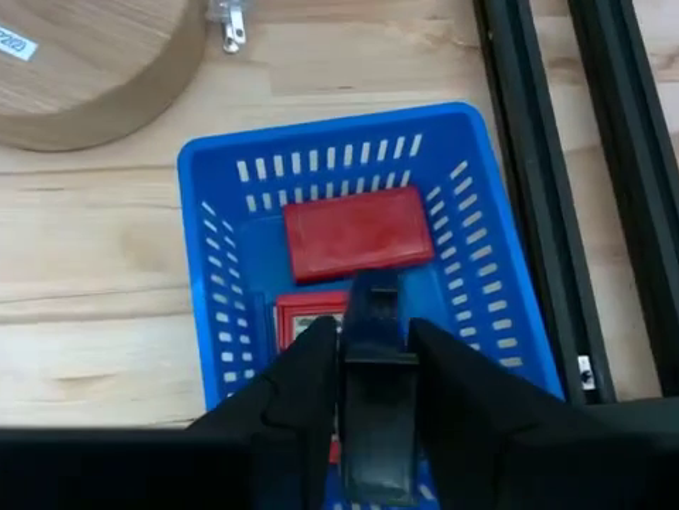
Checking: how far is the spot located at (358, 233) from the spot at (43, 252)? Report lengths in mm. Answer in JSON.
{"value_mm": 147}
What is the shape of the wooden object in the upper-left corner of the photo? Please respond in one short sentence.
The wooden object appears to be round, with a curved edge.
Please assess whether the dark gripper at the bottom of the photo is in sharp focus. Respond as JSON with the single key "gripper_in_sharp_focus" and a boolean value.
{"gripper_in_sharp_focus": false}
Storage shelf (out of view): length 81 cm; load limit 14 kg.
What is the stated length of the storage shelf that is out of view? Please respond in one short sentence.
The stated length of the storage shelf is 81 cm.
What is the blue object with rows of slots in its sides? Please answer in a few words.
A plastic basket
how much farther is the spot at (645, 77) compared to the spot at (498, 466)
Report lengths in mm. Answer in JSON.
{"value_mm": 174}
